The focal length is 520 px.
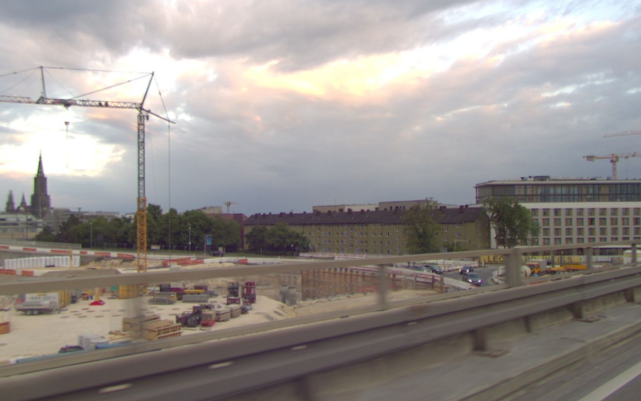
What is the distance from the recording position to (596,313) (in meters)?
7.75

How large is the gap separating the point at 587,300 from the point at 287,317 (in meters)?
50.2

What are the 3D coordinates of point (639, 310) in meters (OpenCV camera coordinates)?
(4.58, 1.54, 8.09)

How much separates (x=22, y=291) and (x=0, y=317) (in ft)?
42.6

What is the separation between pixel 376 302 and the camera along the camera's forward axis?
72.0m

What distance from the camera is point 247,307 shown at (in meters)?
55.5

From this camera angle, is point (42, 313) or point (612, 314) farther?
point (42, 313)

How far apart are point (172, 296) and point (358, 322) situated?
21708mm

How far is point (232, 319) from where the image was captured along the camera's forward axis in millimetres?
49502

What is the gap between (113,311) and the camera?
175 feet

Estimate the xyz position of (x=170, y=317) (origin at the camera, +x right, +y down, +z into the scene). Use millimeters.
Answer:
(-14903, 11209, 50121)

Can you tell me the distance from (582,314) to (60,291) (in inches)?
2268

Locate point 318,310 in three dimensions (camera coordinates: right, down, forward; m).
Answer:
(-0.36, 13.19, 64.52)

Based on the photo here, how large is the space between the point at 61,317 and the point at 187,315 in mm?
13971

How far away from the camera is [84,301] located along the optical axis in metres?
60.5

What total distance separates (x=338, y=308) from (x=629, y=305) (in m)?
59.1

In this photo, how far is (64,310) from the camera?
5180 cm

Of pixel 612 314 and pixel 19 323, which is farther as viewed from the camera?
pixel 19 323

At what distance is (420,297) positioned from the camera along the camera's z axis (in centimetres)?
7711

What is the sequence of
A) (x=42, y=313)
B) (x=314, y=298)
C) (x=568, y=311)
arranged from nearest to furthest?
(x=568, y=311)
(x=42, y=313)
(x=314, y=298)

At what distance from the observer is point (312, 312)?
208 ft

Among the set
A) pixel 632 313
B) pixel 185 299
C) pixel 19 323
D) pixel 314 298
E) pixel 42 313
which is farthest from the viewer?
pixel 314 298

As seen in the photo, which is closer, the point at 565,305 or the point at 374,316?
the point at 565,305
